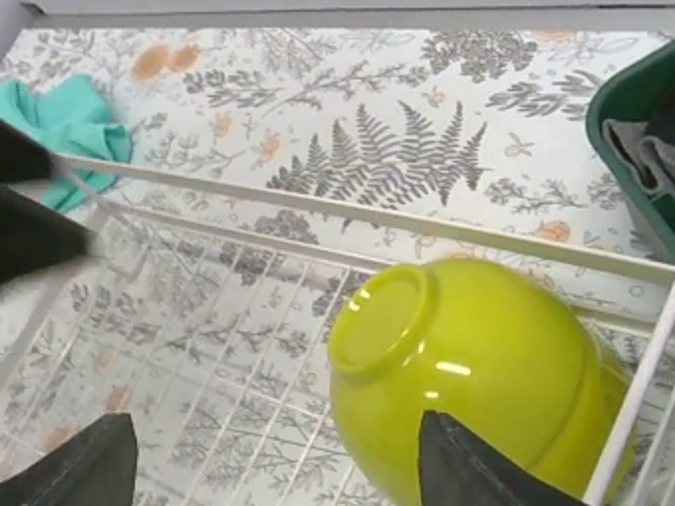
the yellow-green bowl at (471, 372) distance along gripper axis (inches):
4
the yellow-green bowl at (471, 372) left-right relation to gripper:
right
